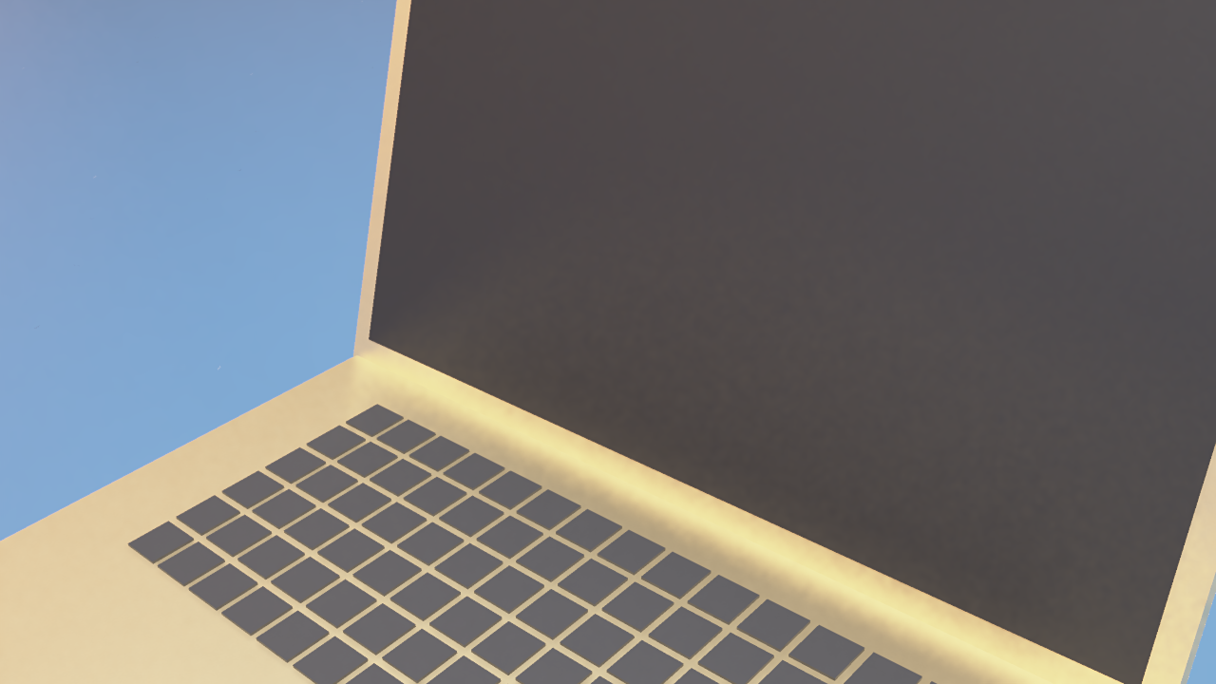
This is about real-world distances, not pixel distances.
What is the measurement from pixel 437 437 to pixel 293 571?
86mm

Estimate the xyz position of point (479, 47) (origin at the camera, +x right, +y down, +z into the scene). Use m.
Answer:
(-0.049, -0.111, 0.485)

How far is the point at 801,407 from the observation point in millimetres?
408

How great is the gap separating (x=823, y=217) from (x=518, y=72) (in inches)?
5.52

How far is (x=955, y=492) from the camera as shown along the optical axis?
376 mm

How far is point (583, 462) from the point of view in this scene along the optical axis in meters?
0.471

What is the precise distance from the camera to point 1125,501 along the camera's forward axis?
34.4 centimetres

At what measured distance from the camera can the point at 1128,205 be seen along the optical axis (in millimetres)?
337

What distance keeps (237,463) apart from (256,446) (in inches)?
0.47

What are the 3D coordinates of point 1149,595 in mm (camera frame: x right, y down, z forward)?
(145, 68, 342)

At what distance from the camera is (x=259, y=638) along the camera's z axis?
1.301 ft

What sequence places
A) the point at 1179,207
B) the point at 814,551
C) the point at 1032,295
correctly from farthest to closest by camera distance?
the point at 814,551 → the point at 1032,295 → the point at 1179,207

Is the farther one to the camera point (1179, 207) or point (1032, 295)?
point (1032, 295)

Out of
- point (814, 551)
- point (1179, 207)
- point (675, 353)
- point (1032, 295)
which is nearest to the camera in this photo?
point (1179, 207)

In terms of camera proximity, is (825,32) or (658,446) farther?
(658,446)

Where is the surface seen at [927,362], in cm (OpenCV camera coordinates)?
(9.4, 0.6, 37.8)

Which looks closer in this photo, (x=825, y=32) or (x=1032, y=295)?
(x=1032, y=295)

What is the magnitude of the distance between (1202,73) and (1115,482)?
0.109m

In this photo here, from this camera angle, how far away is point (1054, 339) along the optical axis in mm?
353

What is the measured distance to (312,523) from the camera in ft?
1.464

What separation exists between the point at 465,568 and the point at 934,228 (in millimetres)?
184

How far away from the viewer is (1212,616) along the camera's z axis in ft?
1.309

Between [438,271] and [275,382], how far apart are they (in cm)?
10.1
